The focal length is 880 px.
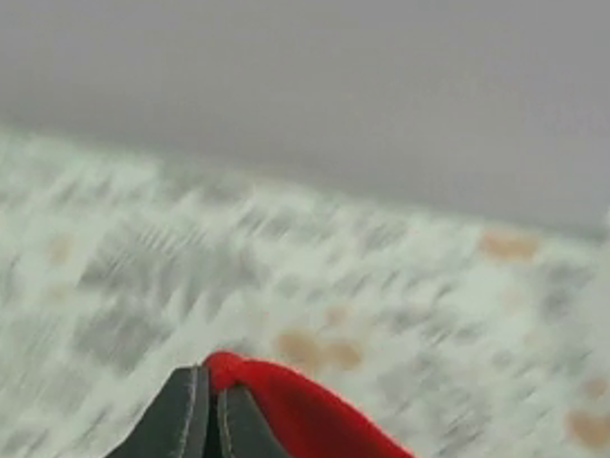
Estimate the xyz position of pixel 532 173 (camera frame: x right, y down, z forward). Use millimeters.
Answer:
(221, -53, 895)

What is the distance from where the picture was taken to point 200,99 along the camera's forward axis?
737 mm

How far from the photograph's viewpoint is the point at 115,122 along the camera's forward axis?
0.69 m

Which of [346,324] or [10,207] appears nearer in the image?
[10,207]

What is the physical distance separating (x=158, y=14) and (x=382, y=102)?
21.6cm

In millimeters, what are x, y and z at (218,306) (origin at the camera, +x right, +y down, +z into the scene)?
(-61, 55, 614)

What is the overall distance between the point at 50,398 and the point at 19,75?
0.952 ft

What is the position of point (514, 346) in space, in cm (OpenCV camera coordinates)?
(16.8, 9.6, 72.7)

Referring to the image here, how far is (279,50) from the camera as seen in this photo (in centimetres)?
71.5

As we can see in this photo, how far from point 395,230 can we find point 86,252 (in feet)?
0.92

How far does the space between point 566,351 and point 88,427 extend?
1.392ft

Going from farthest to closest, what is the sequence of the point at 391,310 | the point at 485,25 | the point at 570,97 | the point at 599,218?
the point at 599,218 → the point at 570,97 → the point at 485,25 → the point at 391,310

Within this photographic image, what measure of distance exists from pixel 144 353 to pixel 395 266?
24.9 cm

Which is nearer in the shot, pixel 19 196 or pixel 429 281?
pixel 19 196

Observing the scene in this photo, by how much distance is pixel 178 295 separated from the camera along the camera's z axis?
1.979ft

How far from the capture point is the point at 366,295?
688 mm

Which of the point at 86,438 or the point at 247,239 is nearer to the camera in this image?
the point at 86,438

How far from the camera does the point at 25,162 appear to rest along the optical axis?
24.47 inches

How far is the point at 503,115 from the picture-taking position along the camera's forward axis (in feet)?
2.70

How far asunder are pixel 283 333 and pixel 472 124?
1.014ft

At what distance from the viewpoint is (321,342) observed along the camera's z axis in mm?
634

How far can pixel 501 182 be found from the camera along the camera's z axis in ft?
2.93

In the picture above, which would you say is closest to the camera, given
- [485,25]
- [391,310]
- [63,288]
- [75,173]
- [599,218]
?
[63,288]
